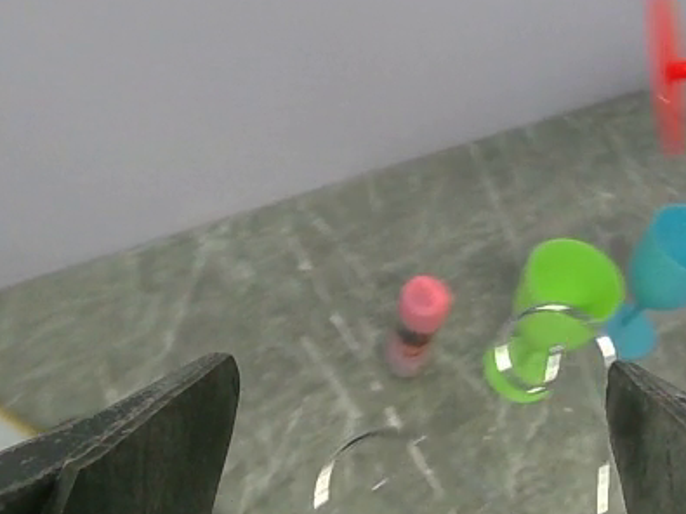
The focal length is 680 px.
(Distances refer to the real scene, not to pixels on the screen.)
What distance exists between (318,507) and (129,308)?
270 mm

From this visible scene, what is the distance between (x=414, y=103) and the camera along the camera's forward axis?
763 mm

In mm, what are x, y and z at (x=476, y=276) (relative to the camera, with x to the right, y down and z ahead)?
(149, 22, 745)

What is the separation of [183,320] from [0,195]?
0.19 metres

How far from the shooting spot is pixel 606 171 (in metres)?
0.86

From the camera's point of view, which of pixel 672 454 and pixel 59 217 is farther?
pixel 59 217

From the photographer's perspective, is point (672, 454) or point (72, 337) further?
point (72, 337)

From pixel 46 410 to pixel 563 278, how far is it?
0.47m

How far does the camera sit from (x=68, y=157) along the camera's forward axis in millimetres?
613

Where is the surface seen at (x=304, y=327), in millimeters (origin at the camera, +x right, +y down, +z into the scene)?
(-37, 71, 691)

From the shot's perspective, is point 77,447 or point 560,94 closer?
point 77,447

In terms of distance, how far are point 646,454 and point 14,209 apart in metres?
0.62

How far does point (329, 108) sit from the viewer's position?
2.329 ft

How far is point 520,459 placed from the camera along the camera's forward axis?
62.4 centimetres

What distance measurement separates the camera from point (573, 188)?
83.7 cm

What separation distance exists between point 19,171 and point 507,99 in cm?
54.0

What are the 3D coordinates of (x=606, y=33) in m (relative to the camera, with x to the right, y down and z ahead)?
(0.326, -0.276, 0.816)

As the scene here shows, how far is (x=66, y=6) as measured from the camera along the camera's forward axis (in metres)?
0.51

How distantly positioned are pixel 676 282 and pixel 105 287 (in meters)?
0.55

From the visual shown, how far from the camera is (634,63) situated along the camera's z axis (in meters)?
0.89

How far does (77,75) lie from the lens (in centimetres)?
55.7

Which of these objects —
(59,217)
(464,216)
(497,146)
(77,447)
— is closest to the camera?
(77,447)

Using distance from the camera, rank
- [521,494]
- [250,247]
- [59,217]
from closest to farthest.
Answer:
1. [521,494]
2. [59,217]
3. [250,247]
